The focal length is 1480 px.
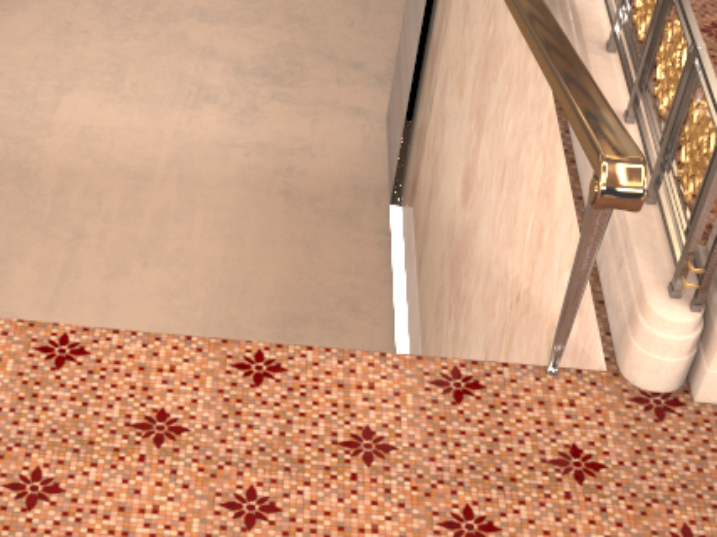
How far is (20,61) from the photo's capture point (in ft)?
35.9

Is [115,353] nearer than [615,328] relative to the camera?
Yes

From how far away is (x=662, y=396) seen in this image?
4345 mm

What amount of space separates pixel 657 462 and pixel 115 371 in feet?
4.97

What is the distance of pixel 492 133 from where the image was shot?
6.77 m

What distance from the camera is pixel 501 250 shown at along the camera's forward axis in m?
6.27

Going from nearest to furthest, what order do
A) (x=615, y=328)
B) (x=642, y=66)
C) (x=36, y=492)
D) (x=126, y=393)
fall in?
(x=36, y=492) < (x=126, y=393) < (x=615, y=328) < (x=642, y=66)

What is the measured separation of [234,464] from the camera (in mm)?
3919

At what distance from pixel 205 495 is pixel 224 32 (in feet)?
26.8

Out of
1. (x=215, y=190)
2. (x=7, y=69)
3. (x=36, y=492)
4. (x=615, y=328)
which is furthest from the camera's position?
(x=7, y=69)

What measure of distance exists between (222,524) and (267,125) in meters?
7.10

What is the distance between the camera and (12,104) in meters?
10.5

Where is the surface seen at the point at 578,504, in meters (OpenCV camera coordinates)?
(0.58, 0.62, 3.97)

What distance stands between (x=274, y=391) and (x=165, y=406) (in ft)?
1.04

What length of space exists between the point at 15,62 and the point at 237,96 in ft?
5.50

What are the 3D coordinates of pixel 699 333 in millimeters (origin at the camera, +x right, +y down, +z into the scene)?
(942, 186, 4281)

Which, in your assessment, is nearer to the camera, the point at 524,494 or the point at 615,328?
the point at 524,494

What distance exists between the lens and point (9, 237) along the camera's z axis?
9.31 meters

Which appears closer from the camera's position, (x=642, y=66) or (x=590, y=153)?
(x=590, y=153)

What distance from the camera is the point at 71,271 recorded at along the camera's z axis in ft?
29.9

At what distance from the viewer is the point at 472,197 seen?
23.4 feet

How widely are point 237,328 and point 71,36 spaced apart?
353 cm

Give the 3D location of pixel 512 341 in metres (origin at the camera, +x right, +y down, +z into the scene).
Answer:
(0.59, 0.29, 5.82)
